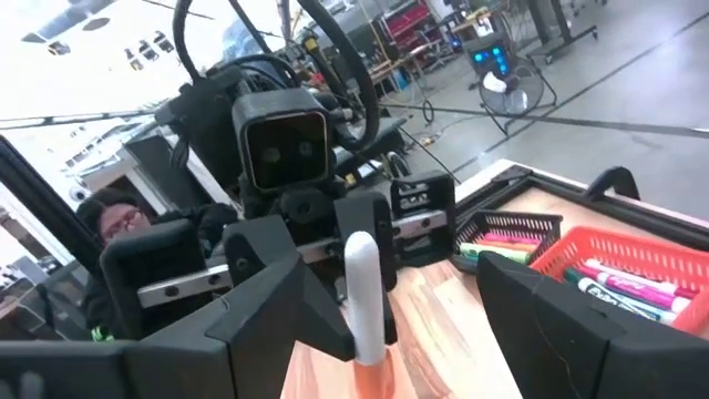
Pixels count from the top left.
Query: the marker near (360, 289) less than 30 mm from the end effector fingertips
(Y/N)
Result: Y.
